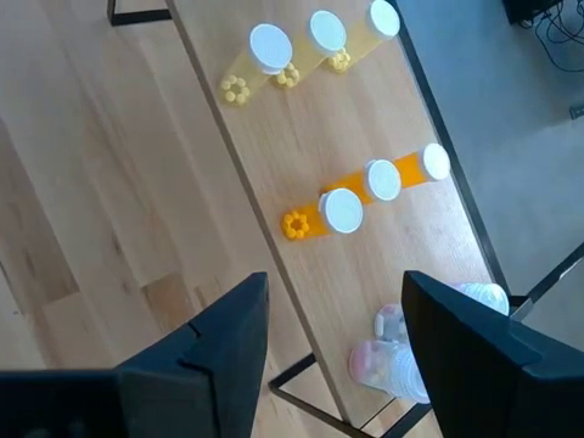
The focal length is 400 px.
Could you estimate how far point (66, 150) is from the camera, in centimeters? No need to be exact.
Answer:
approx. 35 centimeters
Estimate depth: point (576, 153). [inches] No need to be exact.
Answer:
approx. 98 inches
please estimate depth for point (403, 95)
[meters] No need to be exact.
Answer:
approx. 0.35 meters
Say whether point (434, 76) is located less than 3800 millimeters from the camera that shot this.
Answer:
yes
